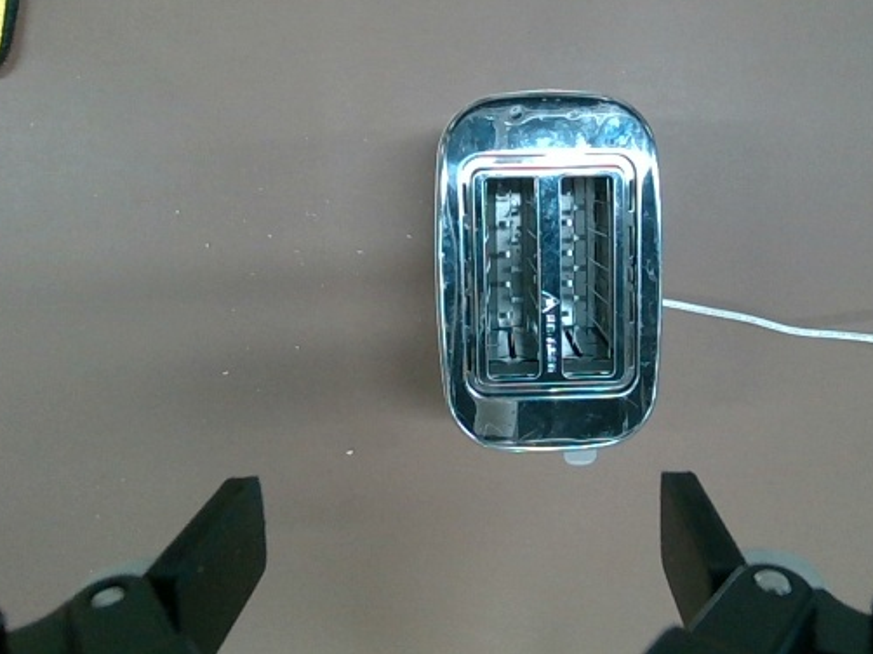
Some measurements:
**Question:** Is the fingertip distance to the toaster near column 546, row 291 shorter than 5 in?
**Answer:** nope

